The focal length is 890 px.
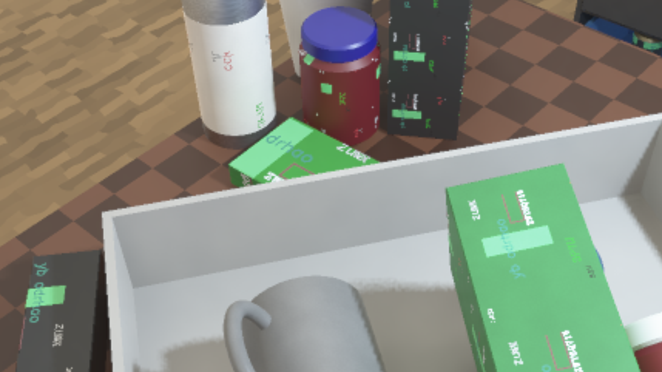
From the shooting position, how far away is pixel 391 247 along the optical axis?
0.647 m

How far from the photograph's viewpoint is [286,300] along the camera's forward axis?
51.2 cm

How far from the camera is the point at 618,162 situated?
652mm

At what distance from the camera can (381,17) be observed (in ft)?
2.865

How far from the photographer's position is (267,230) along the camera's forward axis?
24.31 inches

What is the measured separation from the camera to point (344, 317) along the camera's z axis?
0.507 metres

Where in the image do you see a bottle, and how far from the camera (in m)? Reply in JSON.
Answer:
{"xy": [227, 28], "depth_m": 0.657}

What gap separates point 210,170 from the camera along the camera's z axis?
28.30 inches

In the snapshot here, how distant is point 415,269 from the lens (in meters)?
0.631
